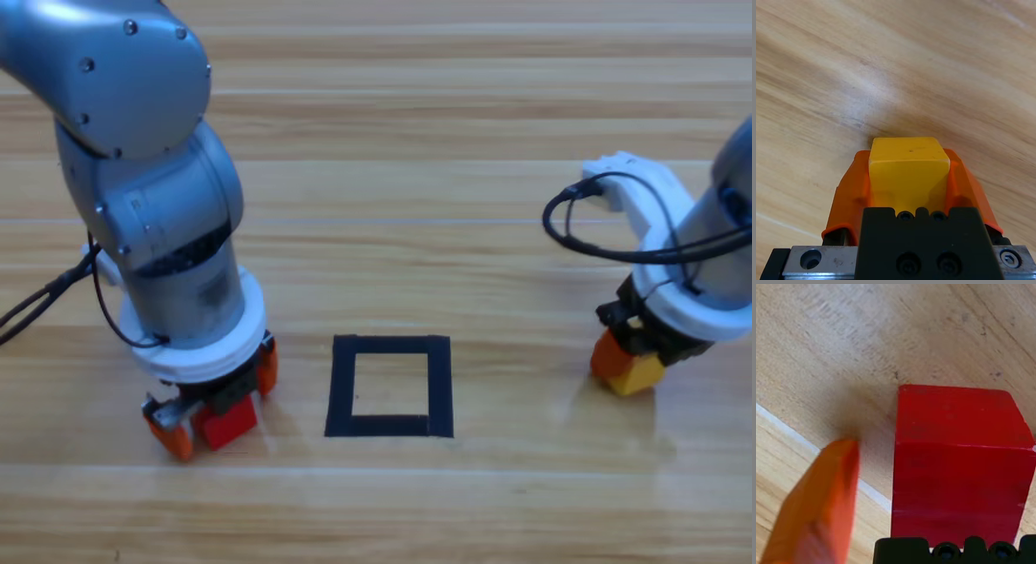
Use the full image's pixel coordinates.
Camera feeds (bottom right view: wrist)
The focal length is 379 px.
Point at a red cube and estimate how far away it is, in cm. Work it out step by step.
Pixel: (960, 459)
Opposite edges: (894, 463), (1034, 470)
Size in the image = sqrt((1034 - 894)**2 + (470 - 463)**2) = 140 px
Actual size ~ 3.9 cm
Distance from the camera = focal length * actual size / size in the image = 379 * 3.9 / 140 = 10.6 cm
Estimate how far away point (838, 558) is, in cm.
11.0
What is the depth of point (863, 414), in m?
0.141
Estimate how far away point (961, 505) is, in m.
0.113
